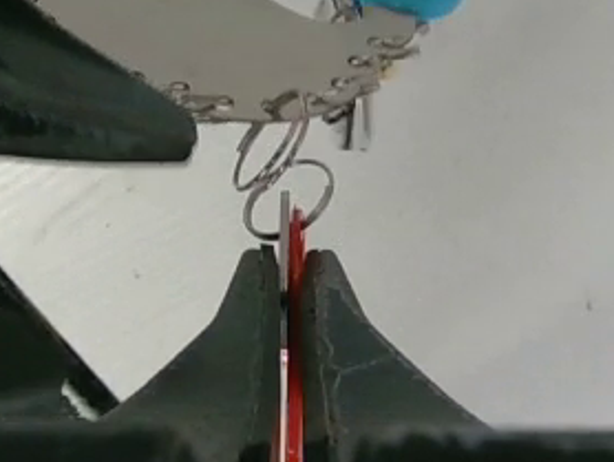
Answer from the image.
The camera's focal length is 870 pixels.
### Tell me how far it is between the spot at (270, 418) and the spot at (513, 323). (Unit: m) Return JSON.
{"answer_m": 0.339}

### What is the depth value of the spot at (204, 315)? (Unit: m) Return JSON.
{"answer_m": 0.381}

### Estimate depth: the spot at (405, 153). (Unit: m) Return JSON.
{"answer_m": 0.355}

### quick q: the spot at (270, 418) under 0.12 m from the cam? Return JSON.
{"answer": true}

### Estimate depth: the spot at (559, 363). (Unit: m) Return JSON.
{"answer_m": 0.418}

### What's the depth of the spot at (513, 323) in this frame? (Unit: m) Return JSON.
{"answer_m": 0.404}

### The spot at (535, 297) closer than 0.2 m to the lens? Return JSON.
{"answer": false}

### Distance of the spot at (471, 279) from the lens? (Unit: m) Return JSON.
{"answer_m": 0.389}

